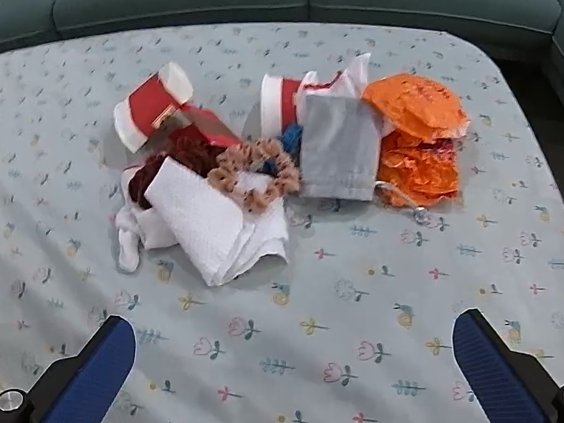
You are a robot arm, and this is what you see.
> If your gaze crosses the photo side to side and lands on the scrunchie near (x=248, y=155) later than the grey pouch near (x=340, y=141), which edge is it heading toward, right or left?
left
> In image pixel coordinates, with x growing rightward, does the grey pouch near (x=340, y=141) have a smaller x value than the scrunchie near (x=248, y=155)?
no
